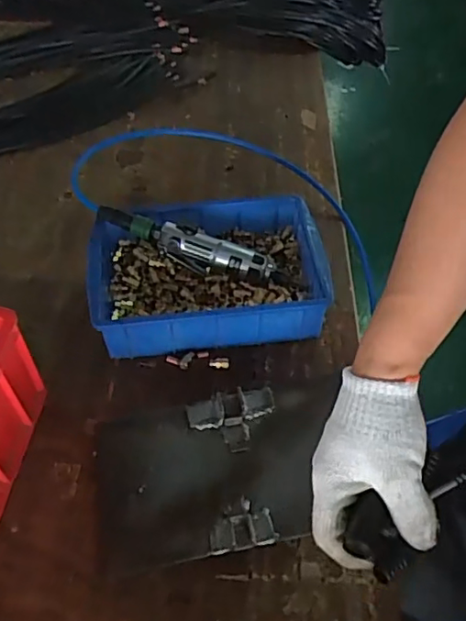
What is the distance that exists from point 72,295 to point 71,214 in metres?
0.148

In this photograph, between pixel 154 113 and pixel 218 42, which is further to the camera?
pixel 218 42

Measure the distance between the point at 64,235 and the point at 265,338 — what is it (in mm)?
347

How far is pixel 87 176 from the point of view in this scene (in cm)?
92.4

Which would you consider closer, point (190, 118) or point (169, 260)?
point (169, 260)

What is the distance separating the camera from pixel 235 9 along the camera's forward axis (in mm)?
1233

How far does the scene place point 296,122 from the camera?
1.060 m

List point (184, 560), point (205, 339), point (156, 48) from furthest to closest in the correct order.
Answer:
1. point (156, 48)
2. point (205, 339)
3. point (184, 560)

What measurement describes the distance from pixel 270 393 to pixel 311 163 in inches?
17.93

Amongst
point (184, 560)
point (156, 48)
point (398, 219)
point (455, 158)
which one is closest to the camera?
point (455, 158)

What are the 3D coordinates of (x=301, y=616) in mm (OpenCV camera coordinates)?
(65, 293, 540)

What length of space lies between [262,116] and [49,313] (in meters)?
0.545

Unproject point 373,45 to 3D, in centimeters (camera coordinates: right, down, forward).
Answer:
(31.9, -59.9, 129.2)

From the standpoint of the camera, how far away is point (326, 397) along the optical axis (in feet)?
2.210

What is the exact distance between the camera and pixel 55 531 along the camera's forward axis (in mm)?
592

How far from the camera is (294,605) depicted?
1.795ft

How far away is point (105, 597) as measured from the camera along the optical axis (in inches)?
21.63

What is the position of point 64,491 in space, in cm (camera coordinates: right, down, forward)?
(-18.1, 19.5, 61.8)

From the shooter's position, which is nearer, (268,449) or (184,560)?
(184,560)

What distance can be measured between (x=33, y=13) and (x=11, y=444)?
1043 millimetres

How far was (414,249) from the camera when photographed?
16.40 inches

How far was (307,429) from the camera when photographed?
25.36 inches

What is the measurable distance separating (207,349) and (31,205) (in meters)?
0.387
